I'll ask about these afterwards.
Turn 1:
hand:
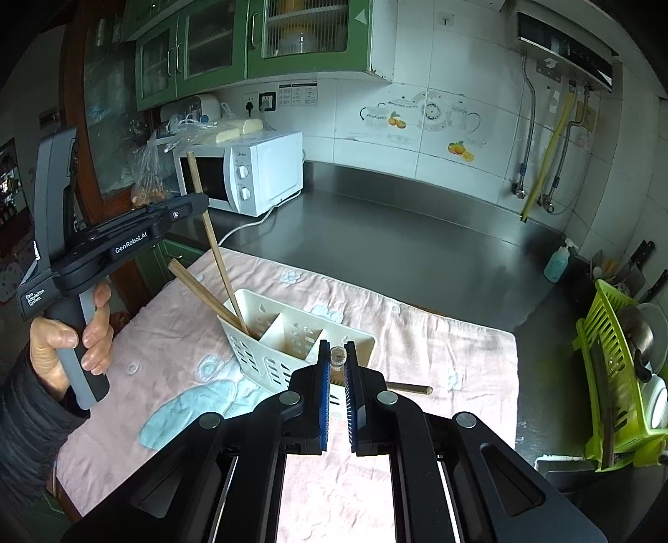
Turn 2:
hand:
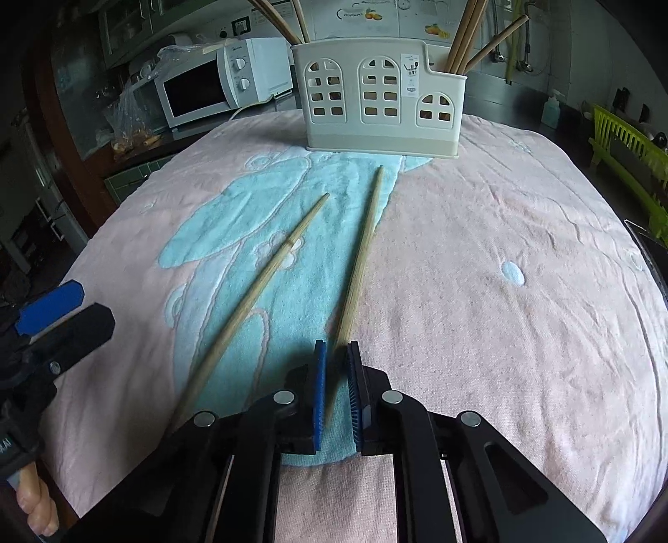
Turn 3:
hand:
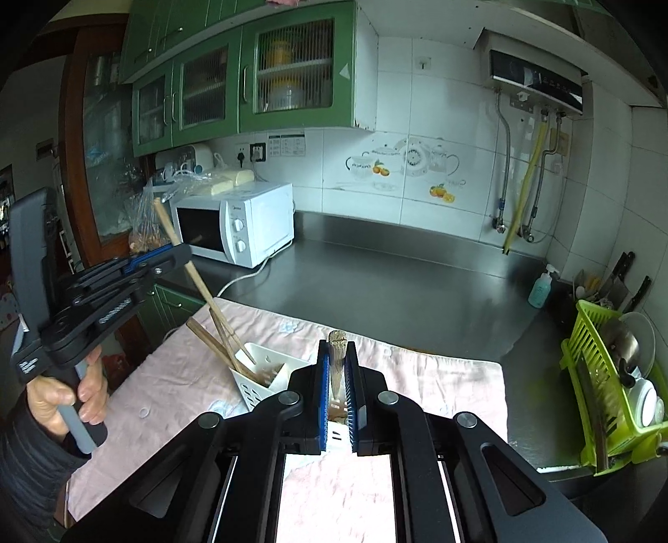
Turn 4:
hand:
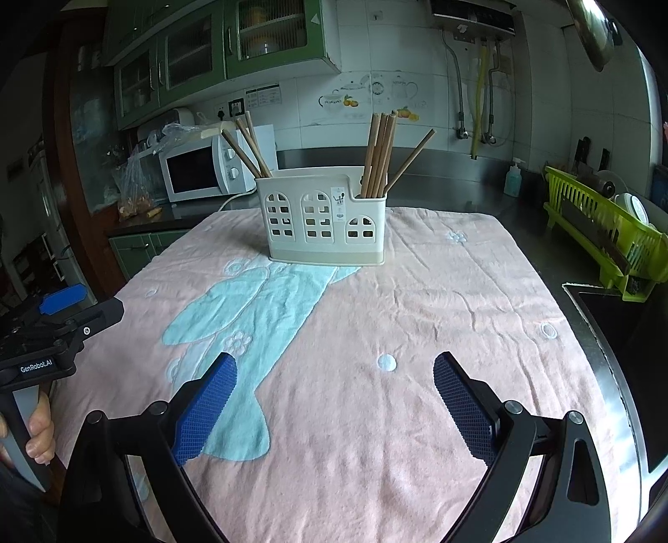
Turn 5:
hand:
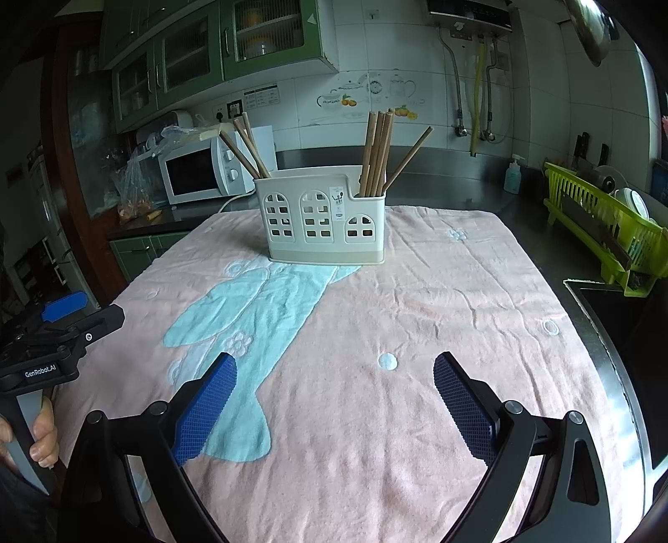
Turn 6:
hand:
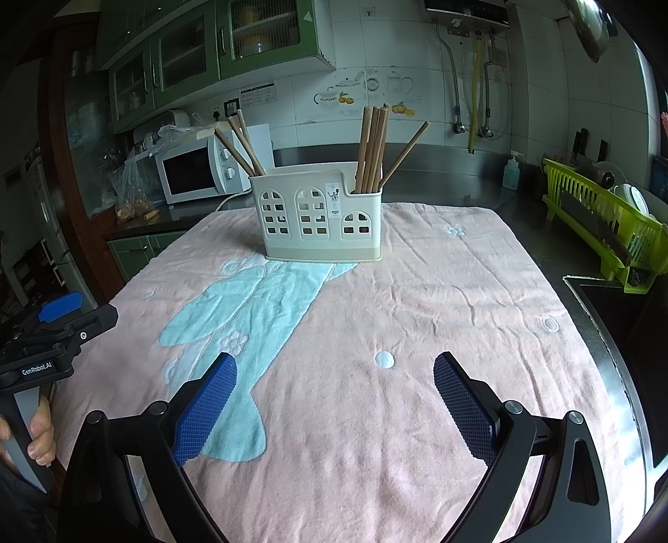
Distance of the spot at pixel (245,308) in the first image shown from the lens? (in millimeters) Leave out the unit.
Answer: 349
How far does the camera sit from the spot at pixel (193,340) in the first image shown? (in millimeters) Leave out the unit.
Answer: 429
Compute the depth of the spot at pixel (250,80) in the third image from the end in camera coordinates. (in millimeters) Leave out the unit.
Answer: 754
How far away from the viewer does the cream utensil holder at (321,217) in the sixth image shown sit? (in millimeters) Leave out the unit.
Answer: 361
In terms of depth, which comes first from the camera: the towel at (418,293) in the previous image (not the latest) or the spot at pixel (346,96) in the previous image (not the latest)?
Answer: towel at (418,293) in the previous image (not the latest)
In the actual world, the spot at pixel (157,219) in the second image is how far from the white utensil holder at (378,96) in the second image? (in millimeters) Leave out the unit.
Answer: 283
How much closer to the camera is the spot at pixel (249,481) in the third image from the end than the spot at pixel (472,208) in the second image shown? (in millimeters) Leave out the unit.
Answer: 40
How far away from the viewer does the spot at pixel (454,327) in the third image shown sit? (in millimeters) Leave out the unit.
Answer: 646
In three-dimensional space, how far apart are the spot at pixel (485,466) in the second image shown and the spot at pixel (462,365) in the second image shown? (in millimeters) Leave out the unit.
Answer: 78
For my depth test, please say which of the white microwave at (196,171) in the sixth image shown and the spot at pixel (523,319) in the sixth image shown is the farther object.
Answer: white microwave at (196,171) in the sixth image shown
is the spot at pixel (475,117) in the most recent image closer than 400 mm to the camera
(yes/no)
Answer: No
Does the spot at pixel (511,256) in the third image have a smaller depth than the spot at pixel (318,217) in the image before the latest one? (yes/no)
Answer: No
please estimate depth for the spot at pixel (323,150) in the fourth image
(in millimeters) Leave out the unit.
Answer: 1043
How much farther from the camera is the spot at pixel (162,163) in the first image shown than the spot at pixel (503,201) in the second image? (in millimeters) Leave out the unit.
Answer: 703
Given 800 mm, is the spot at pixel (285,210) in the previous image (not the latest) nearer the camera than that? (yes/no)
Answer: Yes
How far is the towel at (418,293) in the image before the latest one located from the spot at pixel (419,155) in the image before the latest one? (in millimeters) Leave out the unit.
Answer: 901
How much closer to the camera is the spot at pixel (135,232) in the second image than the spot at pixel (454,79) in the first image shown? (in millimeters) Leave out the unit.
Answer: 342
